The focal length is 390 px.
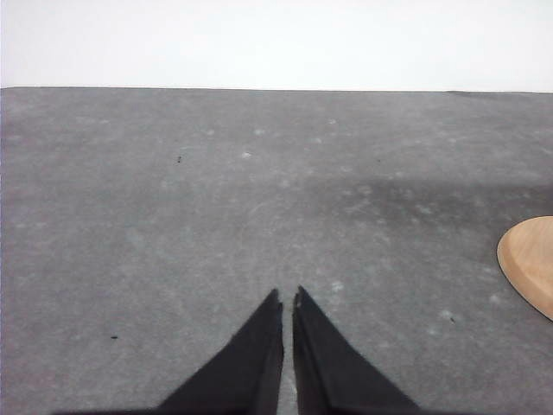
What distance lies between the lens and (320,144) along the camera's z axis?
0.51 metres

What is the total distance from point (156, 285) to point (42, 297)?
0.248ft

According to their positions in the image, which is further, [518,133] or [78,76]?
[78,76]

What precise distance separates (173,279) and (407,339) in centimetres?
16.9

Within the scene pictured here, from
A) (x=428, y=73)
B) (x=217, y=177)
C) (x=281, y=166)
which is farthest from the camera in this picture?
(x=428, y=73)

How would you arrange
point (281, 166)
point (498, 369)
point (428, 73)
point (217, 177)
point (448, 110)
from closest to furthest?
point (498, 369) → point (217, 177) → point (281, 166) → point (448, 110) → point (428, 73)

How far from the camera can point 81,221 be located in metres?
0.35

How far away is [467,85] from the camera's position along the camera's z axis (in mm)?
726

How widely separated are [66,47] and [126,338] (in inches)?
22.85

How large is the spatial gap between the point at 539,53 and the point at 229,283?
72.3 centimetres

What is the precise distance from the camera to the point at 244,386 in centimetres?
7.5

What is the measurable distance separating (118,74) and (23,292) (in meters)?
0.49

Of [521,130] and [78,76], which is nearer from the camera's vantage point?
[521,130]

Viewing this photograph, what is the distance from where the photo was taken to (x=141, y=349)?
9.48 inches

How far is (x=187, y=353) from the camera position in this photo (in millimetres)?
239

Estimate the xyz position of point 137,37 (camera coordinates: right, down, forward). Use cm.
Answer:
(-24.2, -27.3, 63.8)

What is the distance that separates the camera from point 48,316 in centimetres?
25.9

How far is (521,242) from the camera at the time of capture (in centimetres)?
32.8

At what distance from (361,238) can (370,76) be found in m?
0.45

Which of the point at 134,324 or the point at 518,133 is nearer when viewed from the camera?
the point at 134,324

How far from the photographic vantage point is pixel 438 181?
439 millimetres

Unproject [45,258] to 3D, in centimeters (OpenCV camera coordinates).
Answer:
(-18.9, 4.0, 30.8)

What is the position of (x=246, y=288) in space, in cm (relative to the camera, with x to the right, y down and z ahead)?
(-3.0, 6.0, 28.7)
